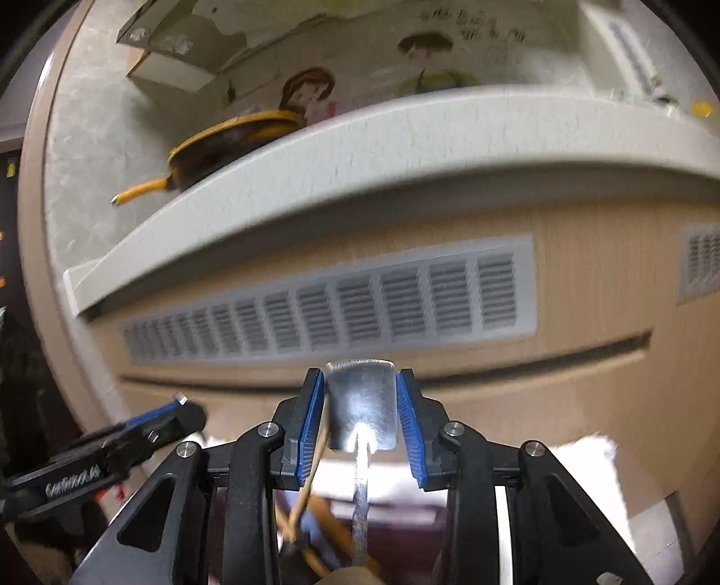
Which has more distance from the camera: the spot at column 479, row 377 or the flat metal spatula at column 362, row 410?

spot at column 479, row 377

Which has more distance from the camera: the spot at column 540, row 334 or the spot at column 552, row 234?

spot at column 540, row 334

If you stretched a string from the spot at column 520, row 261 straight to the spot at column 331, row 173, how long would it be? I need it in centimetres. A rough figure will do. Just the number.

15

How far back from the lens is the spot at column 331, row 173? I need it in centimetres. A rough figure will do. Just the number.

17

